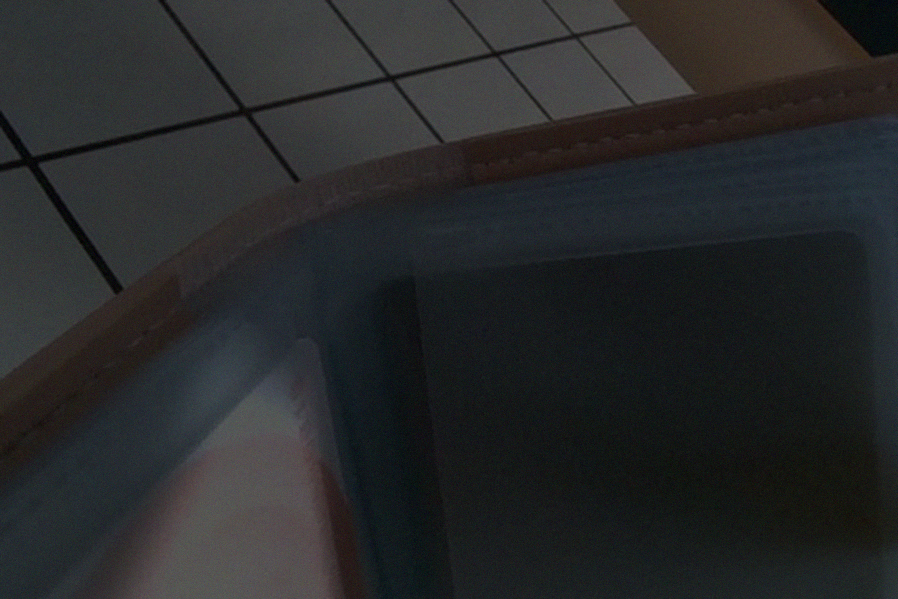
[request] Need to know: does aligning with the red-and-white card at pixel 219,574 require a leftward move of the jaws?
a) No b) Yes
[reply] b
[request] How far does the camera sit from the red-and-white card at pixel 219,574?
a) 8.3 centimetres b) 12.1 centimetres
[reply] a
